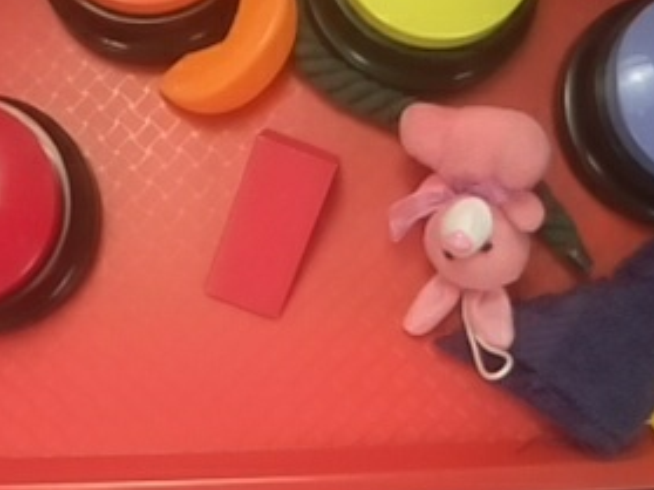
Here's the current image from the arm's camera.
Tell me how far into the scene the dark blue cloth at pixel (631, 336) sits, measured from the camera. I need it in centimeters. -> 27.8 centimeters
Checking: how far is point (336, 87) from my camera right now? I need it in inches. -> 11.5 inches
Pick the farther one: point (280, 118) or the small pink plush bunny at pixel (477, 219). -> point (280, 118)
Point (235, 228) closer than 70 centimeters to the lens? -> yes
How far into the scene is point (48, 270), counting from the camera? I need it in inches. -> 10.3 inches
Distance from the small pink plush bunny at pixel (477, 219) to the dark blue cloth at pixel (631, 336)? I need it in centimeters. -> 7.5 centimeters
